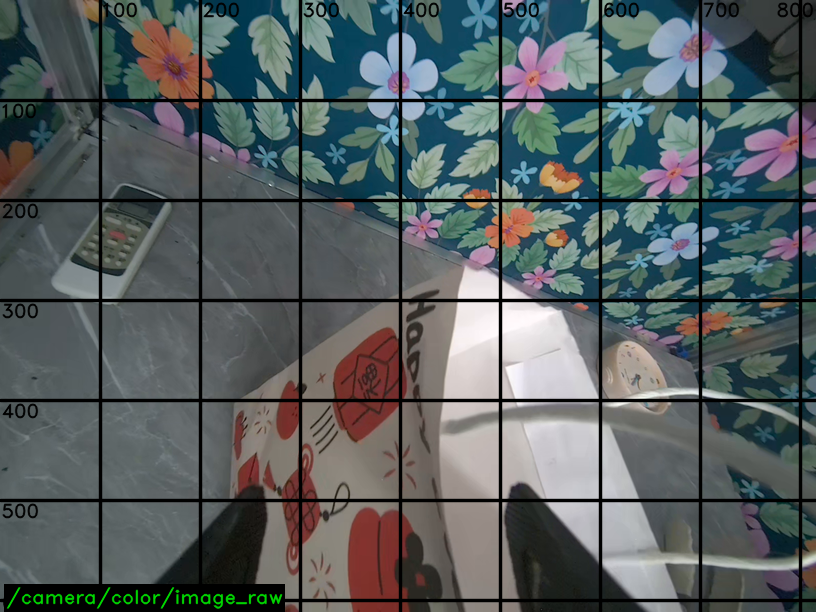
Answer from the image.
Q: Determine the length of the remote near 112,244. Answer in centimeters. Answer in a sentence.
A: Physically, the remote near 112,244 is about 13.1 cm in length.
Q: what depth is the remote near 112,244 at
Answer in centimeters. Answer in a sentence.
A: As far as I can tell, the remote near 112,244 is 34.6 cm from the camera.
